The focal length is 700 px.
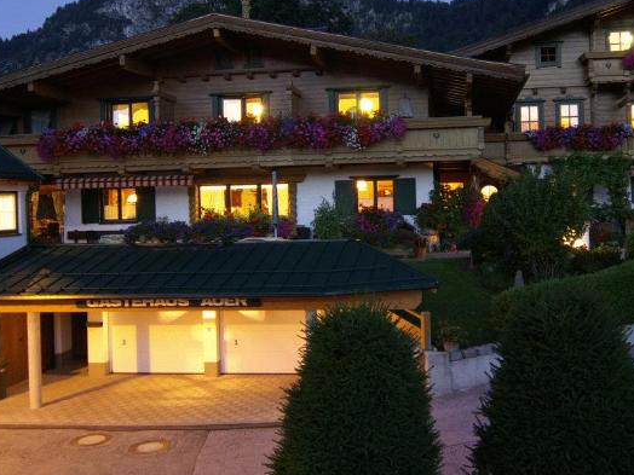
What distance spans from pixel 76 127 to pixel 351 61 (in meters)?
10.2

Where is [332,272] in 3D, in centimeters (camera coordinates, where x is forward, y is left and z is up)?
(1470, -34, -72)

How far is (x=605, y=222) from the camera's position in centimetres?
2749

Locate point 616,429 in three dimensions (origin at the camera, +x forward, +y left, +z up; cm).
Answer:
(551, -241, -154)

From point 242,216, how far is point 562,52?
1806cm

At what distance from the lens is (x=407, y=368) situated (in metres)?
6.01

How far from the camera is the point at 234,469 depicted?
1151 cm

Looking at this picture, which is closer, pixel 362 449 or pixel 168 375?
pixel 362 449

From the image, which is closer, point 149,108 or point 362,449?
point 362,449

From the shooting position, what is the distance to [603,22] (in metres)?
31.5

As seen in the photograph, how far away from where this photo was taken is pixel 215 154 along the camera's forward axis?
24533 millimetres

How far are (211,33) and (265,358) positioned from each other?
13.1m

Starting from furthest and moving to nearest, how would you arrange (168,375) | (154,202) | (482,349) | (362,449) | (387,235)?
1. (154,202)
2. (387,235)
3. (168,375)
4. (482,349)
5. (362,449)

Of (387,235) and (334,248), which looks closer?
(334,248)

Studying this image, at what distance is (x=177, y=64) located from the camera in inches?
1059

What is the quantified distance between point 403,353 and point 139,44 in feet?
70.1

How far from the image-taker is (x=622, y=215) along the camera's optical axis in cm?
2664

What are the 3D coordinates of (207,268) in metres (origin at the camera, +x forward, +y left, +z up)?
(15.68, 2.39, -0.67)

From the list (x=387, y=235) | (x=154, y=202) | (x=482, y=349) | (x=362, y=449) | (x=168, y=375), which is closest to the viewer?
(x=362, y=449)

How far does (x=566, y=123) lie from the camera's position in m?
31.9

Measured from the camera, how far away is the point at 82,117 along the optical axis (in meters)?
27.9

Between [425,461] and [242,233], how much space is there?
47.3ft

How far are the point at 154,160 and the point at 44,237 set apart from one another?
4597 millimetres
